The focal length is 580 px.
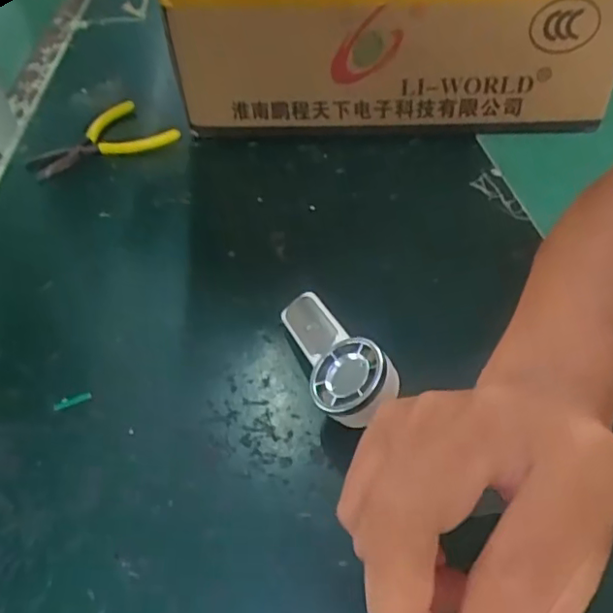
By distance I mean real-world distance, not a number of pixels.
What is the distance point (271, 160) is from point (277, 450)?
262 millimetres

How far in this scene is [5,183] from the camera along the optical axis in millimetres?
484

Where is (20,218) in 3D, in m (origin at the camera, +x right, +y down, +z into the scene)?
(-0.220, -0.067, 0.448)

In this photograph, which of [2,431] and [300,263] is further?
[300,263]

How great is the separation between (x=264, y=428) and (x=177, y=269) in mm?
142

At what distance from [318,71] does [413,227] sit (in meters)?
0.149

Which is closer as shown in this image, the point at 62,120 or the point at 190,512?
the point at 190,512

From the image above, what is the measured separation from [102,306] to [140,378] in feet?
0.232

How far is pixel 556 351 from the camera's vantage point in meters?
0.248

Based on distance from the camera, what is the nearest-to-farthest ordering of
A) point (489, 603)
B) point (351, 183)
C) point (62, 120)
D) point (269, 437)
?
point (489, 603) < point (269, 437) < point (351, 183) < point (62, 120)

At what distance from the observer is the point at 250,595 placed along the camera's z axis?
0.779 ft

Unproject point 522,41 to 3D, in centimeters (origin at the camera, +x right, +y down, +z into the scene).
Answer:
(15.4, -19.0, 41.6)

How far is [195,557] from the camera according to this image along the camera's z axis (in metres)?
0.248

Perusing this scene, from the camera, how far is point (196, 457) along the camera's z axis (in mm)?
284

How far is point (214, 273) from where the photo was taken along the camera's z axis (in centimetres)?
38.4

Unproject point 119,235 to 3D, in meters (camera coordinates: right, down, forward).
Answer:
(-0.134, -0.051, 0.418)

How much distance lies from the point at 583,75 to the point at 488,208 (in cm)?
13.2

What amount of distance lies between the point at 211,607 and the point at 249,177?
1.013 ft

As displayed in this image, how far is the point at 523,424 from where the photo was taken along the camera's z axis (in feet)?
0.508

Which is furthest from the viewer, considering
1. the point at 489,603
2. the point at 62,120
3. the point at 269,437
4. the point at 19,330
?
the point at 62,120

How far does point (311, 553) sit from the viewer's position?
0.250m

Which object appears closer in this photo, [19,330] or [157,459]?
[157,459]

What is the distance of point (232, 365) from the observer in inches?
12.86
